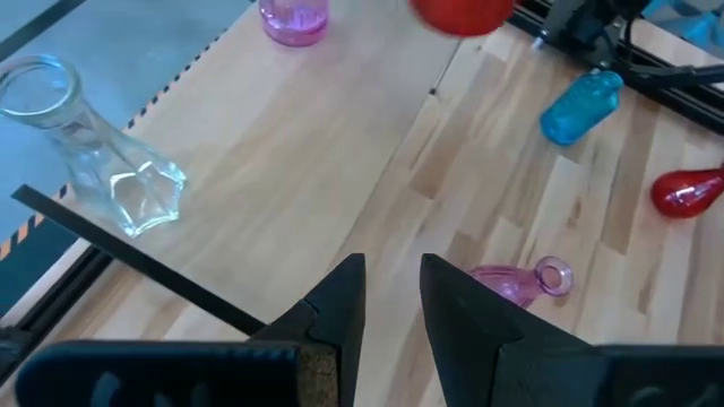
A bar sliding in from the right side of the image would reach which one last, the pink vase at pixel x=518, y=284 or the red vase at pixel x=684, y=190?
The pink vase.
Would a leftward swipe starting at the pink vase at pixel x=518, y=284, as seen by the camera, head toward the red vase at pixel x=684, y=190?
No.
